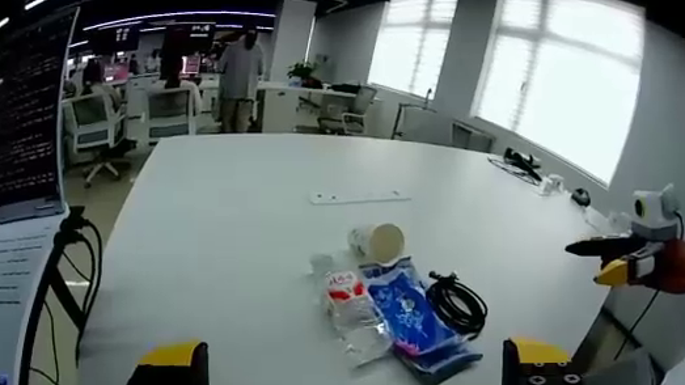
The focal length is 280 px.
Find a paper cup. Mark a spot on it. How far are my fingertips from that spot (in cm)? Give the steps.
Where the fingertips would meet: pixel (349, 330), depth: about 12.4 cm
Paper cup: pixel (375, 242), depth: about 42.4 cm
Ahead = object depth - fingertip depth = 42.4 - 12.4 = 30.0 cm
Right of the fingertips: about 3.3 cm
Down from the fingertips: about -2.1 cm
Total distance = sqrt(ahead^2 + right^2 + down^2) = sqrt(30.0^2 + 3.3^2 + (-2.1)^2) = 30.3 cm
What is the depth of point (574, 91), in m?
1.705
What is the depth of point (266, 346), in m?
0.300
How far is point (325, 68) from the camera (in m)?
5.787
